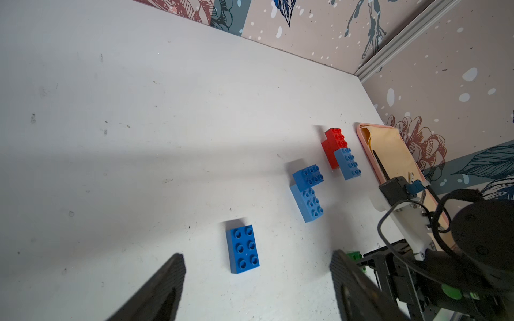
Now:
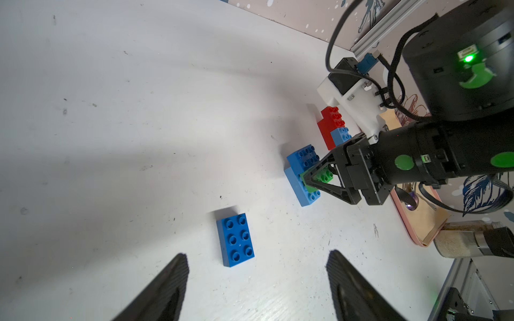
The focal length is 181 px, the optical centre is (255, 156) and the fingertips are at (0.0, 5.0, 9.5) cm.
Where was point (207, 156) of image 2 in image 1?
[219, 171]
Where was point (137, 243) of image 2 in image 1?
[157, 247]
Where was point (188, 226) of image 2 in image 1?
[201, 234]
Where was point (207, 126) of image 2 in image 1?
[220, 144]
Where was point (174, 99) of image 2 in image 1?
[193, 120]
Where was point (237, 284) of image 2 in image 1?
[243, 291]
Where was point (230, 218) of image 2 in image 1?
[239, 228]
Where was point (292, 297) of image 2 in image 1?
[294, 309]
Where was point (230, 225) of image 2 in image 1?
[238, 235]
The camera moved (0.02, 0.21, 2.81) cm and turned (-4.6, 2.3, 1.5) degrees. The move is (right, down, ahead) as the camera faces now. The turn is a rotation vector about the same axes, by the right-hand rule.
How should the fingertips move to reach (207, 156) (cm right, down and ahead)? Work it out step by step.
Same point in image 1: (219, 171)
Lens distortion: small
With the camera's turn undone = (219, 171) rotated by (4.6, -2.3, -1.5) degrees = (212, 158)
Shift in x = 212 - 207 = 5 px, too small to triangulate
Depth: about 24.5 cm
Right of the camera = (x - centre x) * depth / focal length = (207 - 255) * 24.5 / 181 = -6.5 cm
Down from the camera = (y - centre y) * depth / focal length = (156 - 156) * 24.5 / 181 = 0.0 cm
From the fingertips = (right, down, depth) - fingertips = (-6.5, 0.0, 24.5) - (0.0, 5.0, 9.5) = (-6.5, -5.0, 15.0) cm
Between the fingers? no
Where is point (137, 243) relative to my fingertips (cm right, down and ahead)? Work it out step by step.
Same point in image 1: (157, 247)
Lens distortion: small
With the camera's turn undone = (157, 247) rotated by (4.6, -2.3, -1.5) degrees = (153, 234)
Shift in x = 153 - 137 = 16 px
Pixels from centre = 153 - 255 = -102 px
Depth = (focal length * move right - pixels from centre * move ahead) / shift = (181 * 0.02 - (-102) * 2.81) / 16 = (3.62 - (-286.62)) / 16 = 290.24 / 16 = 18.1 cm
Right of the camera: about -11.9 cm
Down from the camera: about 8.2 cm
From the fingertips = (right, down, depth) - fingertips = (-11.9, 8.2, 18.1) - (0.0, 5.0, 9.5) = (-11.9, 3.2, 8.6) cm
Between the fingers? no
